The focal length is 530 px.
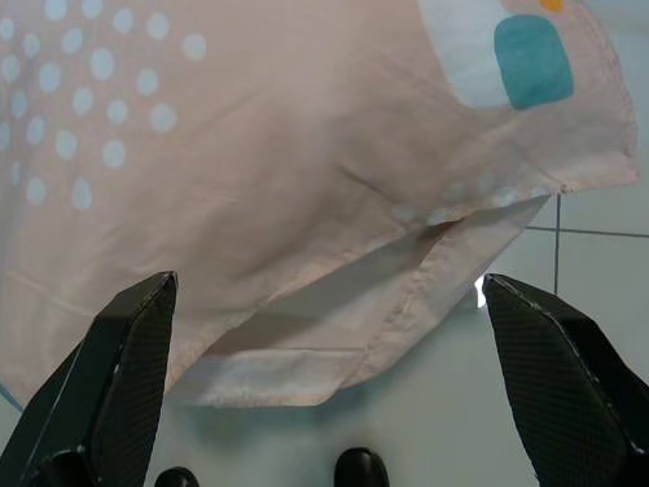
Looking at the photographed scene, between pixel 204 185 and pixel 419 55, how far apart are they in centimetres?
13.4

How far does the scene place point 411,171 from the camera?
0.303 meters

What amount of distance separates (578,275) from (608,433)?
70.8 cm

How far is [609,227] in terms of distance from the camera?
2.405 feet

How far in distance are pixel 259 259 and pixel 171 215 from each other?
0.056 metres

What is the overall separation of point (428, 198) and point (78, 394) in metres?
0.269

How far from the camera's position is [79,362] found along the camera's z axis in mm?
78

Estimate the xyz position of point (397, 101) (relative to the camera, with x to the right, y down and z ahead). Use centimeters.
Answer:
(3.8, -7.5, 28.4)

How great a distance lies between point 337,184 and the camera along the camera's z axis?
29.2cm

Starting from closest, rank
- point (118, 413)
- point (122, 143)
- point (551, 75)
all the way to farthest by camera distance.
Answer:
point (118, 413) → point (122, 143) → point (551, 75)

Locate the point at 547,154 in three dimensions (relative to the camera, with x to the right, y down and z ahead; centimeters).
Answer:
(13.4, -5.3, 32.7)

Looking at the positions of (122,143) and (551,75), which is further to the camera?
(551,75)

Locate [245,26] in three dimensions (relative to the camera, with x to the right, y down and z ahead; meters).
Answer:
(-0.042, -0.113, 0.271)

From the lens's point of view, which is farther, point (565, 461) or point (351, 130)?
point (351, 130)

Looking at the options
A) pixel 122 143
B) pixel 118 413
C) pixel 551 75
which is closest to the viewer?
pixel 118 413

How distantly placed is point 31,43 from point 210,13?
107 mm

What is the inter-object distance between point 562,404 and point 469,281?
31.7 cm

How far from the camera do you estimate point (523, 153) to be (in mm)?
322

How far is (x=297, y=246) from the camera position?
1.003 feet

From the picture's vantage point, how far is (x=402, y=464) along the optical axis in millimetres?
738

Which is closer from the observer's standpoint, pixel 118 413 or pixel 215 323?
pixel 118 413

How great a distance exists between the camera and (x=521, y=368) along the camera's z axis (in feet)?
0.340

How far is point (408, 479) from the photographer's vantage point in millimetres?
733
